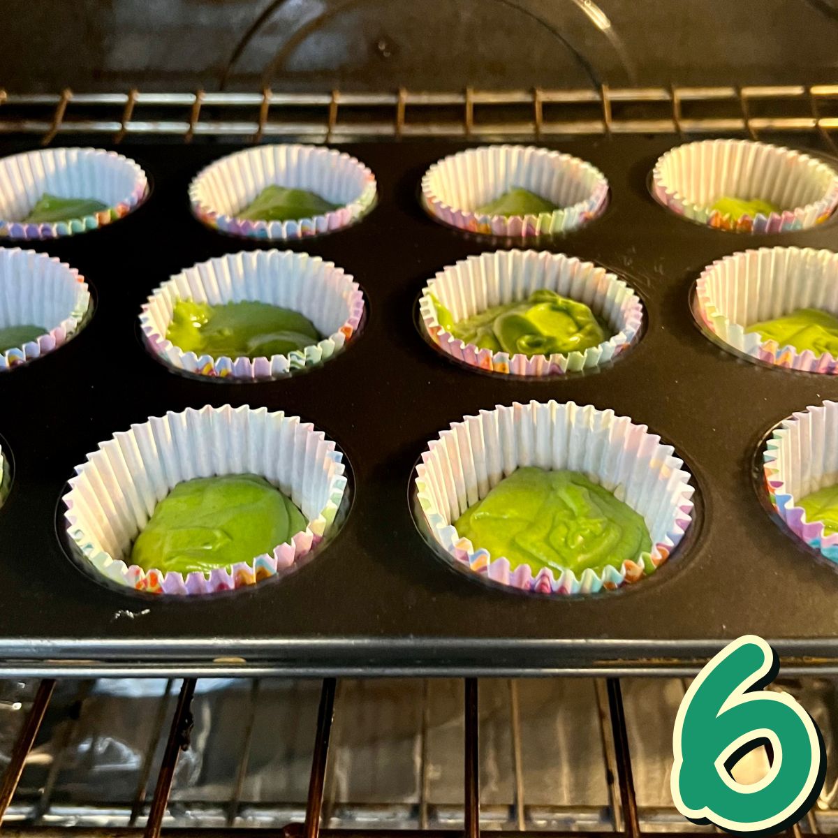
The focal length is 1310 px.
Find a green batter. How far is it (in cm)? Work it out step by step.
Location: (554, 524)
Endpoints: (461, 515), (649, 535)
Size in pixels = √((649 − 461)² + (535 − 515)²) = 189 px
Physical size ≈ 4.6 cm
Depth = focal length × physical size ÷ size in pixels = 1310 × 4.6 ÷ 189 = 31.9 cm
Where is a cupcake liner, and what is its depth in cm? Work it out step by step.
Location: (190, 455)
Endpoints: (64, 515), (341, 462)
Size in pixels = √((341 − 64)² + (515 − 462)²) = 282 px
Physical size ≈ 7.0 cm
Depth = focal length × physical size ÷ size in pixels = 1310 × 7.0 ÷ 282 = 32.5 cm
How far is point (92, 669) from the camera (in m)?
0.278
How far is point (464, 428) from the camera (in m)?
0.323
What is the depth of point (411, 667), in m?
0.278
